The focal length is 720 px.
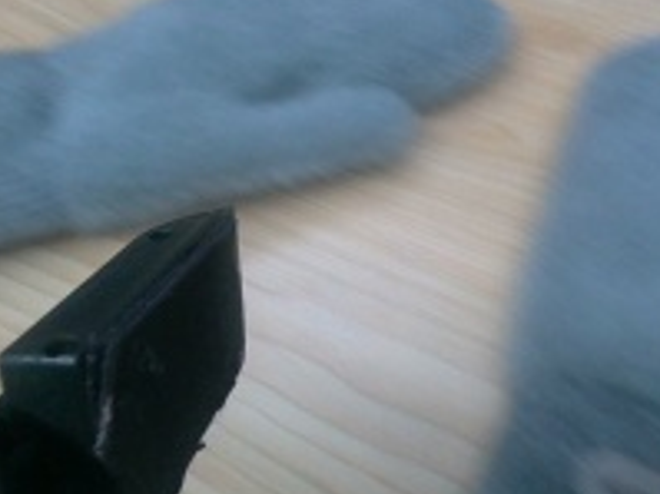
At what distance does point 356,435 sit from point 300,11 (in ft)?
0.491

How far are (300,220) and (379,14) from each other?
0.266ft

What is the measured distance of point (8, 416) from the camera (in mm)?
69

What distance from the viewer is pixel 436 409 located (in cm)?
20.6

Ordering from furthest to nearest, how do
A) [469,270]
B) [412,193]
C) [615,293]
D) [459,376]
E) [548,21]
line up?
[548,21] → [412,193] → [469,270] → [459,376] → [615,293]

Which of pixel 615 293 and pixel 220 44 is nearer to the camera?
pixel 615 293

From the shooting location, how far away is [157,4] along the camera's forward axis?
0.268 meters

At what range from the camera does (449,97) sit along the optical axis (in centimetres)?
27.5

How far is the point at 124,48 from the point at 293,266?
0.315 ft

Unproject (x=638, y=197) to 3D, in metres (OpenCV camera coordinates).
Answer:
(0.092, -0.015, 0.205)

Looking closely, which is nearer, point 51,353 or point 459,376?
point 51,353

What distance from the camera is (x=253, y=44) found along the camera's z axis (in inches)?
9.95

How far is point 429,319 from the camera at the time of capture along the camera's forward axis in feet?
0.730

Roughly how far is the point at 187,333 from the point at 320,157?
164 millimetres

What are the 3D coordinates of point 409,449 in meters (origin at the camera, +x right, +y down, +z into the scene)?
(0.023, 0.056, 0.201)

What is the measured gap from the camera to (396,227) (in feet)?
0.801

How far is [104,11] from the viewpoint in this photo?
328 millimetres

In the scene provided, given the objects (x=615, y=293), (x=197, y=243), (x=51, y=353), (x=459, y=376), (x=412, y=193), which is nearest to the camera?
(x=51, y=353)

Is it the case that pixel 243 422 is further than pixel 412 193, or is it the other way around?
pixel 412 193

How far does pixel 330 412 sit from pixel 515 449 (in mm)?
59

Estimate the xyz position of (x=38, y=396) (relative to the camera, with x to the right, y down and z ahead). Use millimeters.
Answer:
(-25, 13, 68)

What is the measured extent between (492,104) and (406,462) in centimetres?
14.2

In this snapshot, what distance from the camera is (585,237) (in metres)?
0.203
